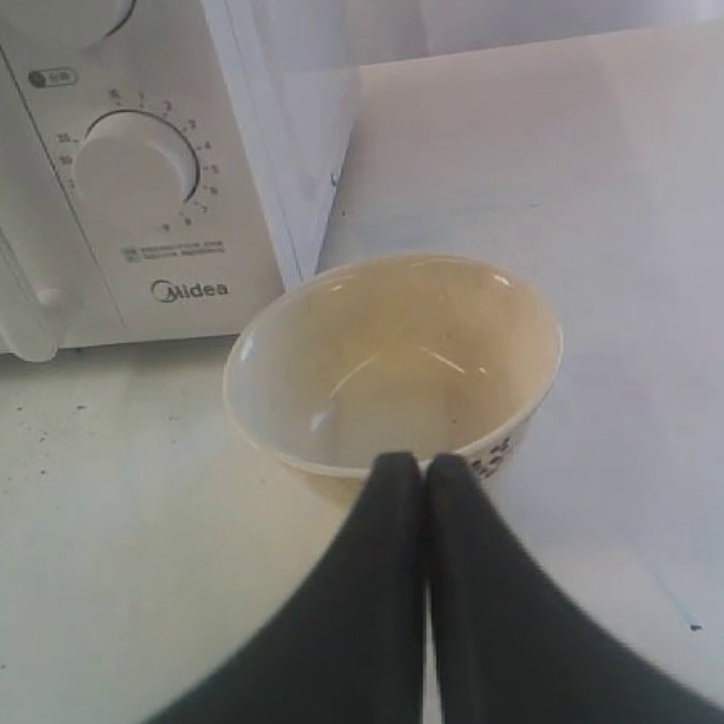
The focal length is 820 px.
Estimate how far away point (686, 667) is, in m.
0.266
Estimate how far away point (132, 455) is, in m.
0.380
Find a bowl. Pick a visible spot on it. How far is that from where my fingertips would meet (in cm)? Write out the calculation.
Where the fingertips would meet: at (418, 526), depth: about 12.0 cm
Bowl: at (395, 363), depth: about 38.0 cm
Forward = object depth - fingertip depth = 38.0 - 12.0 = 26.0 cm
Right of the fingertips: about -0.7 cm
Down from the fingertips: about -0.2 cm
Distance = sqrt(forward^2 + right^2 + down^2) = sqrt(26.0^2 + (-0.7)^2 + (-0.2)^2) = 26.0 cm
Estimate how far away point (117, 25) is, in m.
0.297
